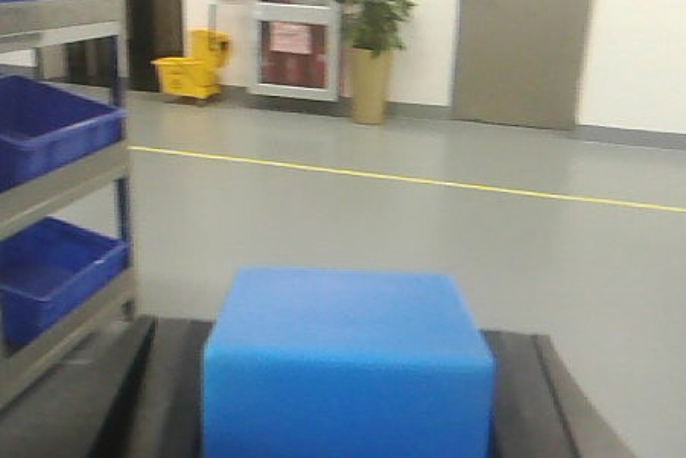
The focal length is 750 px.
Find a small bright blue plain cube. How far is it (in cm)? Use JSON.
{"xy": [349, 391], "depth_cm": 8.7}
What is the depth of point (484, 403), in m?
0.088
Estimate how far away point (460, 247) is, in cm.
296.9
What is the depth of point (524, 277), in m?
2.722
